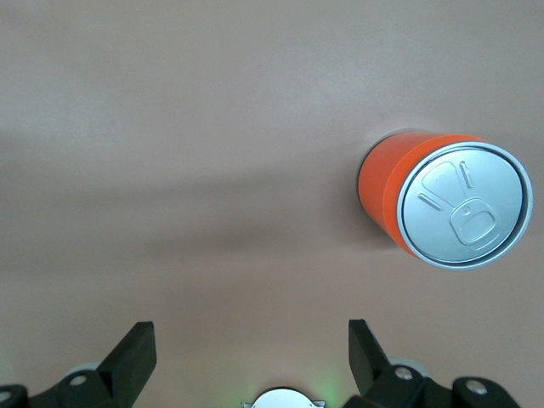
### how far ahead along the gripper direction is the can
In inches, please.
9.6in

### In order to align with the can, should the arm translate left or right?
right

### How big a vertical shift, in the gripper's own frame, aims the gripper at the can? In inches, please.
up by 1.7in

